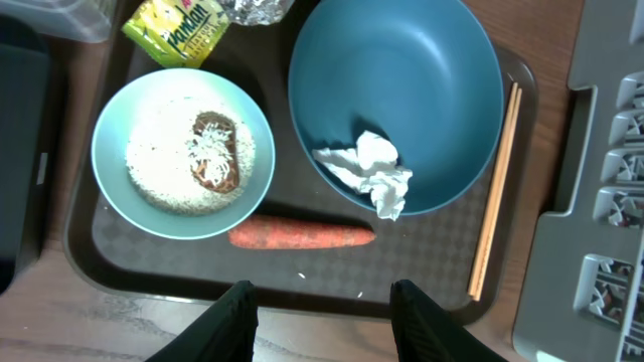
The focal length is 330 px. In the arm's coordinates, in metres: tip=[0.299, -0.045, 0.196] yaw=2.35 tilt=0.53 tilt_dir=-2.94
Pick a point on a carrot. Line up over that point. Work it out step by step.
Carrot: at (267, 232)
Spot straight below the gripper: (256, 218)
Offset right in the picture ≈ 0.009 m
Offset up in the picture ≈ -0.011 m
Picture right, in the arm's axes = (cos(yaw), sin(yaw)) = (cos(2.35), sin(2.35)) = (-0.703, 0.711)
Picture up, in the arm's axes = (-sin(yaw), cos(yaw)) = (-0.711, -0.703)
Move = offset right × picture right + offset up × picture up = 0.009 × (-0.703, 0.711) + (-0.011) × (-0.711, -0.703) = (0.001, 0.014) m
New position = tip + move = (0.299, -0.045) + (0.001, 0.014) = (0.300, -0.031) m
Length of the move = √(0.001² + 0.014²) = 0.014 m
Lined up before moving (within 0.02 m)? 0.014 < 0.02, so yes
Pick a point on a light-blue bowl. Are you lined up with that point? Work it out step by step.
Light-blue bowl: at (179, 83)
Spot straight below the gripper: (256, 218)
Offset right in the picture ≈ -0.057 m
Offset up in the picture ≈ 0.101 m
Picture right, in the arm's axes = (cos(yaw), sin(yaw)) = (cos(2.35), sin(2.35)) = (-0.703, 0.711)
Picture up, in the arm's axes = (-sin(yaw), cos(yaw)) = (-0.711, -0.703)
Move = offset right × picture right + offset up × picture up = -0.057 × (-0.703, 0.711) + 0.101 × (-0.711, -0.703) = (-0.032, -0.112) m
New position = tip + move = (0.299, -0.045) + (-0.032, -0.112) = (0.267, -0.157) m
Length of the move = √((-0.032)² + (-0.112)²) = 0.116 m
Lined up (within 0.02 m)? 0.116 ≥ 0.02, so no
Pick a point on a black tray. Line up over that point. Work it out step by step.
Black tray: at (334, 281)
Spot straight below the gripper: (256, 218)
Offset right in the picture ≈ 0.077 m
Offset up in the picture ≈ -0.066 m
Picture right, in the arm's axes = (cos(yaw), sin(yaw)) = (cos(2.35), sin(2.35)) = (-0.703, 0.711)
Picture up, in the arm's axes = (-sin(yaw), cos(yaw)) = (-0.711, -0.703)
Move = offset right × picture right + offset up × picture up = 0.077 × (-0.703, 0.711) + (-0.066) × (-0.711, -0.703) = (-0.007, 0.101) m
New position = tip + move = (0.299, -0.045) + (-0.007, 0.101) = (0.292, 0.056) m
Length of the move = √((-0.007)² + 0.101²) = 0.101 m
Lined up before moving (within 0.02 m)? 0.101 ≥ 0.02, so no
